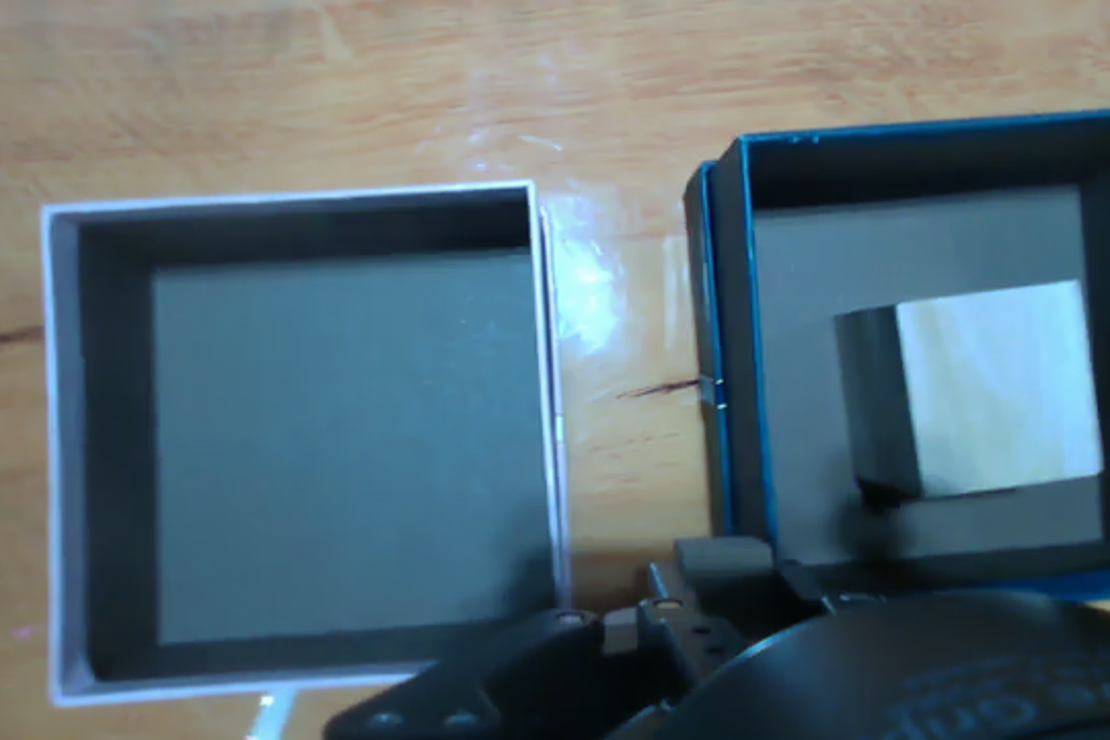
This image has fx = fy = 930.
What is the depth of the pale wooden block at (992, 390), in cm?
29.2
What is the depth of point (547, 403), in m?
0.276
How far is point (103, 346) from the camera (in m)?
0.299
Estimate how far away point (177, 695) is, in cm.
26.6
